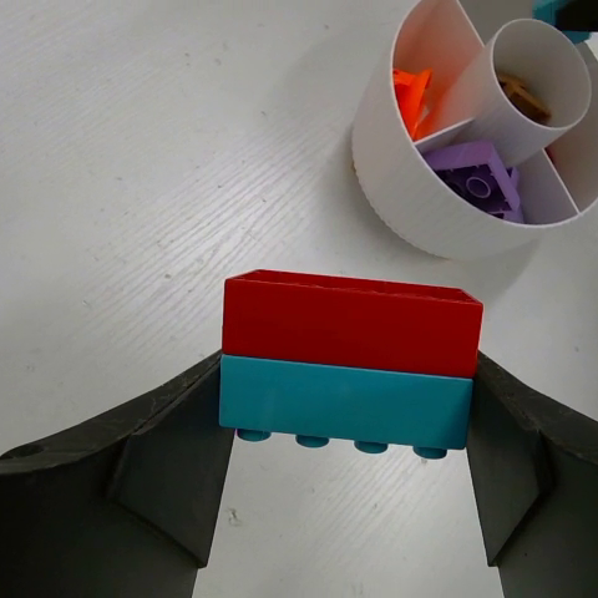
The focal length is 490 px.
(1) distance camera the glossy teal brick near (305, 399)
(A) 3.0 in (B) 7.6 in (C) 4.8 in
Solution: (C)
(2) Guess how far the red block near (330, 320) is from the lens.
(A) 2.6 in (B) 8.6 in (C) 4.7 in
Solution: (C)
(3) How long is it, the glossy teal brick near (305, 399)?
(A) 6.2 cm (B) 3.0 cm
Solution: (A)
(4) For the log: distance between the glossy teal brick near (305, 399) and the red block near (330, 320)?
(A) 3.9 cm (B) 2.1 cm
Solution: (B)
